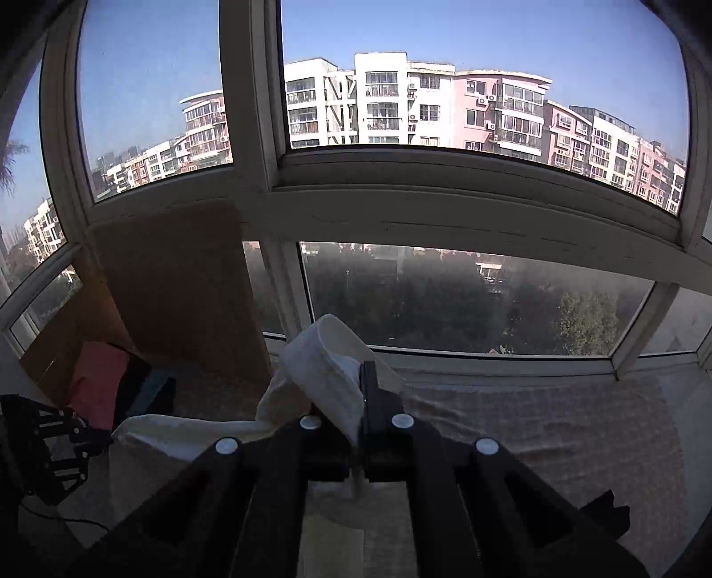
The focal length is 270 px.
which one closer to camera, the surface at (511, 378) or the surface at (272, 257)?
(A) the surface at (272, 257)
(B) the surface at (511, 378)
(A)
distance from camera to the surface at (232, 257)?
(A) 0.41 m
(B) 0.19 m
(A)
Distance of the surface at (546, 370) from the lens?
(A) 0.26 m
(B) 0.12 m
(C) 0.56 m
(C)
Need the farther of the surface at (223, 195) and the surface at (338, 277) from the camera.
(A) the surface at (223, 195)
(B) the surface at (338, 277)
(B)
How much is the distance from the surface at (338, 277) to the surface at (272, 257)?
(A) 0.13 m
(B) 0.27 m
(A)
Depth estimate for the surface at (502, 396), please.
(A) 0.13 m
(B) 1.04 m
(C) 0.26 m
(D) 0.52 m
(D)
